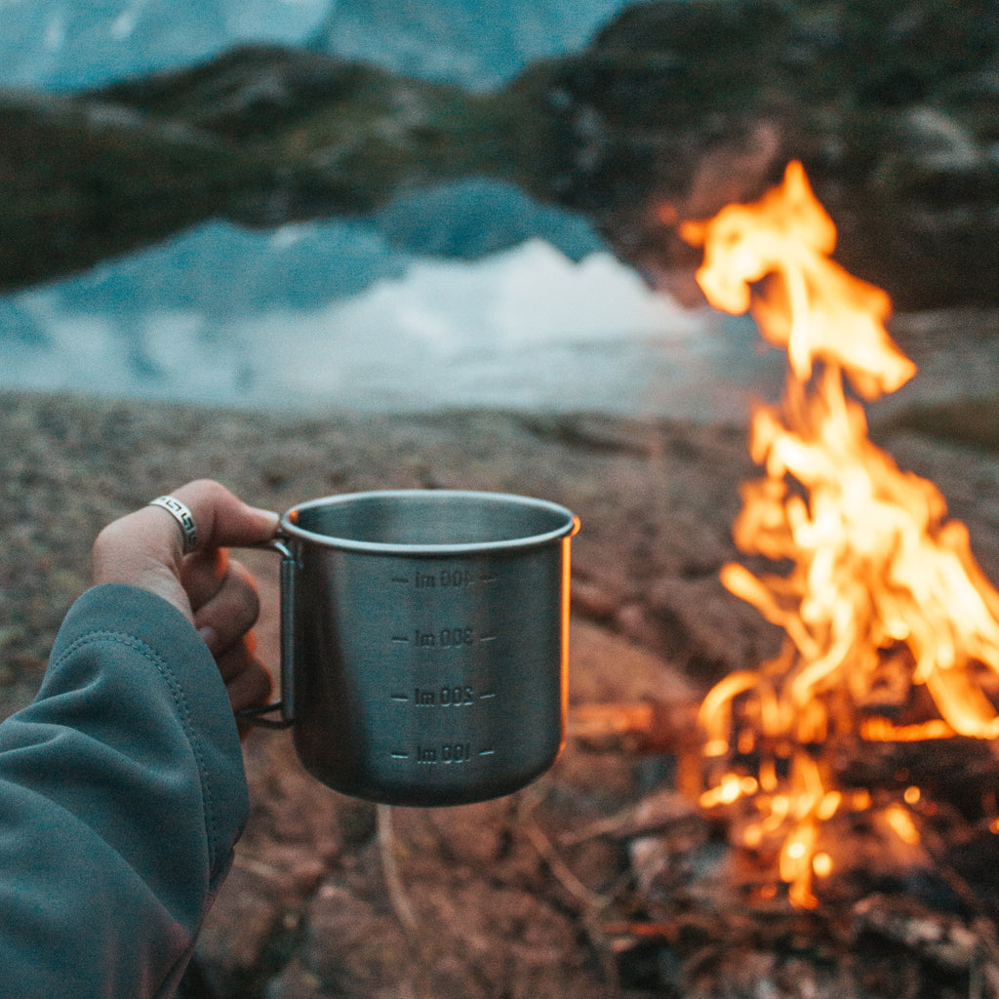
So which is further, the stainless steel mug or the spot at pixel column 61, row 851?
The stainless steel mug
Is the folding wire handle near column 285, row 642 out past 0.97 m from the camera?
No
What distance separates the spot at pixel column 488, row 631 from the camera, in meters?
About 0.373 m
how far apart the folding wire handle near column 285, row 642 and the mug rim near column 430, row 548
(Unit: meters)
About 0.071 m
